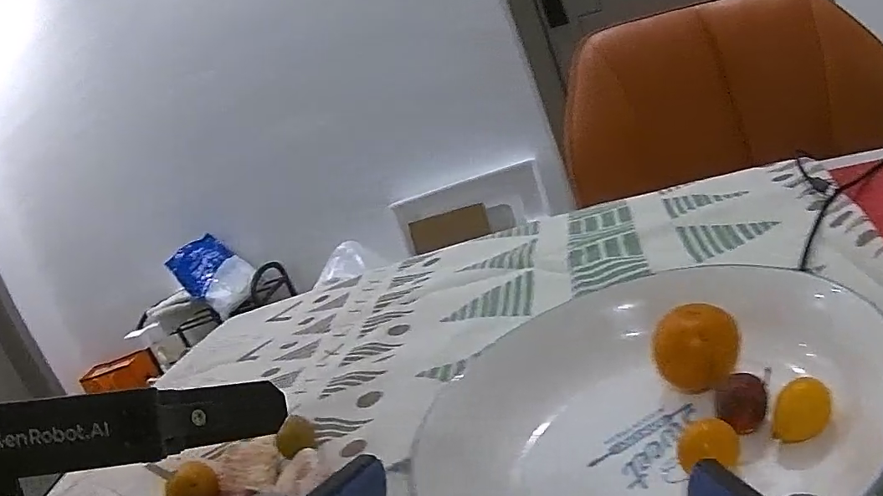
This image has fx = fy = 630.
Q1. Robot gripper fingers open to 20 millimetres: is the orange located at (x=694, y=344) too wide to fit between them? Yes or no?
A1. yes

Q2. To get to the white plate located at (x=546, y=472) in this view, which way must the orange located at (x=694, y=344) slide, left or right?
A2. left

Q3. in the photo, does the orange located at (x=694, y=344) have to go down or up to get to the white plate located at (x=546, y=472)?
A3. down

